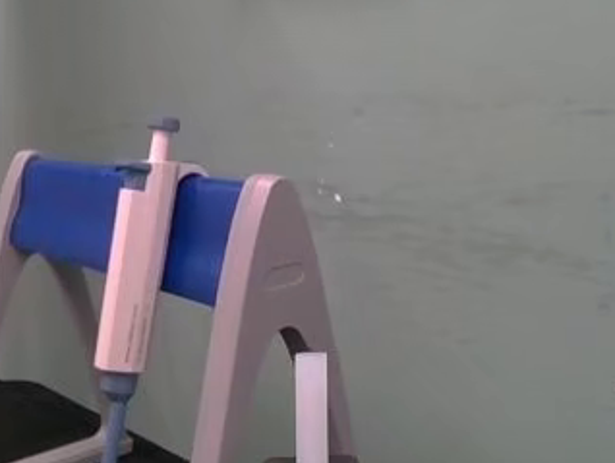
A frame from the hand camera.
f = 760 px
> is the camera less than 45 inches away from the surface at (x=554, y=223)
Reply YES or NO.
YES
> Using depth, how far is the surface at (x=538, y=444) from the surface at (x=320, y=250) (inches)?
12.1 inches or so.
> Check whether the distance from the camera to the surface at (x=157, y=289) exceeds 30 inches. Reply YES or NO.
NO
